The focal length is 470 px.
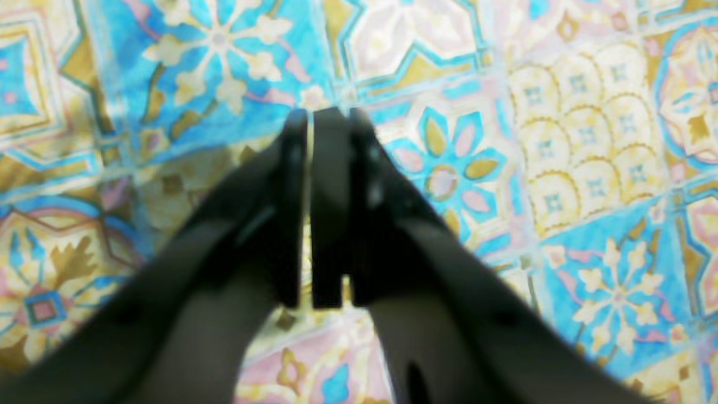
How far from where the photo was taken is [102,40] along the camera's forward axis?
17.9 centimetres

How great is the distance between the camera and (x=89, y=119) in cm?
17.9

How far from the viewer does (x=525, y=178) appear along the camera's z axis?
24.6 centimetres

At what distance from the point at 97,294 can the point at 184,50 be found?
0.106m

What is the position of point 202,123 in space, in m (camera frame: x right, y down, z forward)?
(-0.067, -0.033, 0.193)

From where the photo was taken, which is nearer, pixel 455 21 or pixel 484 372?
pixel 484 372

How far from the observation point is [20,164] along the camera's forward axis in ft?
0.566

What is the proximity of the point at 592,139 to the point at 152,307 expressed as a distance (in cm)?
25.1

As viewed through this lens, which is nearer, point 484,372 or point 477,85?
point 484,372

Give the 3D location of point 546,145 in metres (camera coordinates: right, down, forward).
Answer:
(0.097, -0.030, 0.249)

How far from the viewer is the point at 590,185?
0.259 m

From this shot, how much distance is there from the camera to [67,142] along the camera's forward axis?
177 millimetres

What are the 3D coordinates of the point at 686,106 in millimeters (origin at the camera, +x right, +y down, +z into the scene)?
(187, -56, 276)

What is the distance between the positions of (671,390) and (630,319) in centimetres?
5.2

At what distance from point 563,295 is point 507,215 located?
5.4cm

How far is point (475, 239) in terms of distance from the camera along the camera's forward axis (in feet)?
0.780

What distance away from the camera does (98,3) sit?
0.177m

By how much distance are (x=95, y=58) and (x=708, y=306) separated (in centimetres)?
34.9

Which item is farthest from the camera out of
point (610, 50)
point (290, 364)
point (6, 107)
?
point (610, 50)

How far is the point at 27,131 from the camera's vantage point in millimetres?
173

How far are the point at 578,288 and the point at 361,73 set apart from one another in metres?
0.162

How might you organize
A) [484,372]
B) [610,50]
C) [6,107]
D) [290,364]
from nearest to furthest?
1. [484,372]
2. [6,107]
3. [290,364]
4. [610,50]

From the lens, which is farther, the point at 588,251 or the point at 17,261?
the point at 588,251
